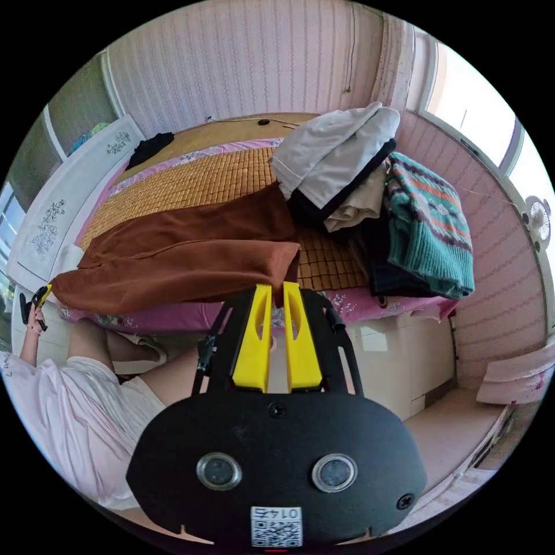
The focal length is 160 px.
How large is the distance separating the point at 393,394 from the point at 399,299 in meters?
0.822

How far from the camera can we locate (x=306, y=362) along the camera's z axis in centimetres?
6.5

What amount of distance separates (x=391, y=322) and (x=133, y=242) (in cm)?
138.0

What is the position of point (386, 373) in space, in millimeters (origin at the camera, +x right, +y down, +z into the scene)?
(647, 534, 749)

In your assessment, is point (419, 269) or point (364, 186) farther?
point (364, 186)

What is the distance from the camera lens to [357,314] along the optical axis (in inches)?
15.46

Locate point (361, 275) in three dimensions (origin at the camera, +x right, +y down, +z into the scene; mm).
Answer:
(220, -20, 395)

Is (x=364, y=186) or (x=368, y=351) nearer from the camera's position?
(x=364, y=186)

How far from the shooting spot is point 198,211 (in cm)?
50.1

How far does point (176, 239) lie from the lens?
460mm

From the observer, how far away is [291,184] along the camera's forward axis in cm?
35.6

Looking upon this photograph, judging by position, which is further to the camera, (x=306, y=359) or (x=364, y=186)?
(x=364, y=186)

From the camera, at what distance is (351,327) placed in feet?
2.788

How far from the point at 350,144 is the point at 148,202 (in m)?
0.852

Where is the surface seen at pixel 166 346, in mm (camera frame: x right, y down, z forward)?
(-666, 377, 801)

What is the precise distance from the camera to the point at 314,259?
0.421 m

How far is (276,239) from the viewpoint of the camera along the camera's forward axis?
0.395m

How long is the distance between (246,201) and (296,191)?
173 millimetres

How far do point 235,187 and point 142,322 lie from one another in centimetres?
58.1

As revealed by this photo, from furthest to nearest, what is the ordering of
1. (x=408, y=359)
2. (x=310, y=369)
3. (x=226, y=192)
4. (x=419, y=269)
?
(x=408, y=359) → (x=226, y=192) → (x=419, y=269) → (x=310, y=369)

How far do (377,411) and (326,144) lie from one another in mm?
448

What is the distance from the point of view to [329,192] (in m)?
0.326

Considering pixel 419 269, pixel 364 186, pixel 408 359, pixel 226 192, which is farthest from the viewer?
pixel 408 359
